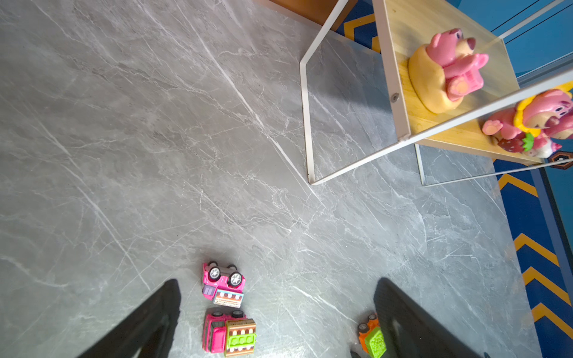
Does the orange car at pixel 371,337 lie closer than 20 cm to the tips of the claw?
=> Nope
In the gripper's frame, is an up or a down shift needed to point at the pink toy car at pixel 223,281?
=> Down
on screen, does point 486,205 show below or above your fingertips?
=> Above
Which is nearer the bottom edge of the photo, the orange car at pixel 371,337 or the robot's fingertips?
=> The orange car at pixel 371,337
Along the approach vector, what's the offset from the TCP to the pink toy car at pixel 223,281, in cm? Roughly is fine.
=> 8 cm
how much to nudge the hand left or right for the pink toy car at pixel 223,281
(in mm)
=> Left by 56 mm
